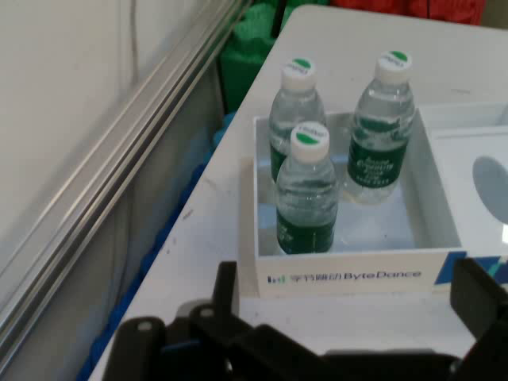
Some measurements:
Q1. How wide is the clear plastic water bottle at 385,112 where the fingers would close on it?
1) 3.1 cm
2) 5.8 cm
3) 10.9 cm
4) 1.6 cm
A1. 2) 5.8 cm

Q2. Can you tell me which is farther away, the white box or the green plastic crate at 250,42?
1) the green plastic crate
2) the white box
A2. 1) the green plastic crate

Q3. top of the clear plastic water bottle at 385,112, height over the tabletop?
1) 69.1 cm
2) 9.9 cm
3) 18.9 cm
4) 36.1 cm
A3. 3) 18.9 cm

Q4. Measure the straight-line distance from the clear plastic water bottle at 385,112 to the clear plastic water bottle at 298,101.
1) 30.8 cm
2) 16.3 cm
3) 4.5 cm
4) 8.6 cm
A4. 4) 8.6 cm

